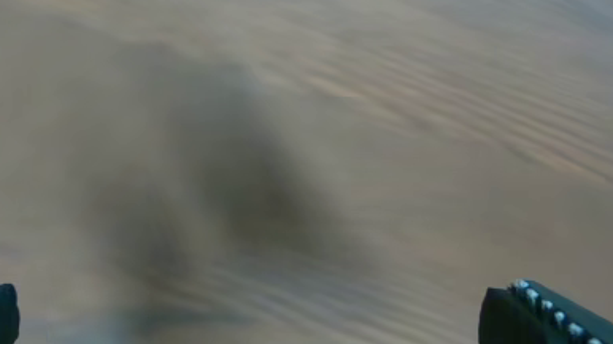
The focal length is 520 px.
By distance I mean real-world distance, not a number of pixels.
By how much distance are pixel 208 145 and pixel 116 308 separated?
0.416 ft

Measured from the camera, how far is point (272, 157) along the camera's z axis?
37.8 centimetres

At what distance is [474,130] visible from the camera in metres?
0.442

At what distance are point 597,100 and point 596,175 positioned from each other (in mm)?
86

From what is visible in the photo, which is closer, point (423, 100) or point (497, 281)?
point (497, 281)

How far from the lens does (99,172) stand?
33.6cm

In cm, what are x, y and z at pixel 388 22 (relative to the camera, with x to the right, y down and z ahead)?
(7.4, -13.7, 47.4)

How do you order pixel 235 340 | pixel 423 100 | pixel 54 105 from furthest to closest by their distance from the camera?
pixel 423 100, pixel 54 105, pixel 235 340

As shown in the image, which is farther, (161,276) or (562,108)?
(562,108)

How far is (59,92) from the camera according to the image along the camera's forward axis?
352mm

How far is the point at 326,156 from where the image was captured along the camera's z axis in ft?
1.283

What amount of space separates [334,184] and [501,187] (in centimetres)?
13.7

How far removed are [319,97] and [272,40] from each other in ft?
0.216

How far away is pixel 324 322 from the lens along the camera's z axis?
33.6cm

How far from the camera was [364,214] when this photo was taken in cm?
37.8

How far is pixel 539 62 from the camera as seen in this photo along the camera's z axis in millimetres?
503

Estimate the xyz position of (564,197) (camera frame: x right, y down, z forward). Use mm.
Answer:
(204, 19, 435)

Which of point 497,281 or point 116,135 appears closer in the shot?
point 116,135

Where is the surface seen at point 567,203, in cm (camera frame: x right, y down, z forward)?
(20.5, 2.4, 43.4)

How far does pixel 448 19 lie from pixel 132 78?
0.992 ft

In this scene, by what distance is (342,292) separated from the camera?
0.348 m

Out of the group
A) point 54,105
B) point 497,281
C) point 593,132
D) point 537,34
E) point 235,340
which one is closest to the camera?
point 235,340

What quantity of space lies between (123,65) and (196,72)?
0.183ft
